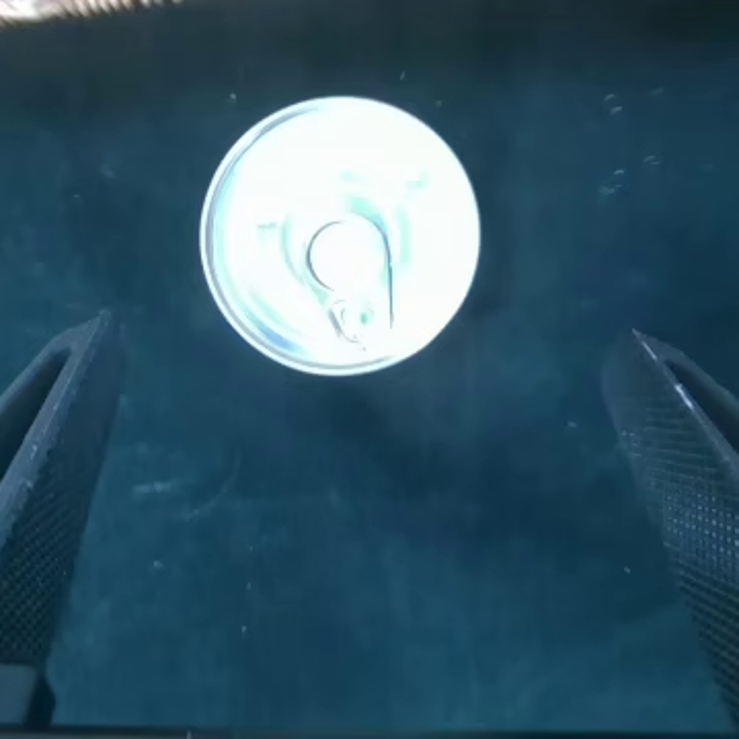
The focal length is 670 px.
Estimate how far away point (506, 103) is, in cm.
18.0
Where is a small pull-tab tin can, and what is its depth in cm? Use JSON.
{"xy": [339, 226], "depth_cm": 15.7}
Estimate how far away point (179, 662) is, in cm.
25.1
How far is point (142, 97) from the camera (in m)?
0.179
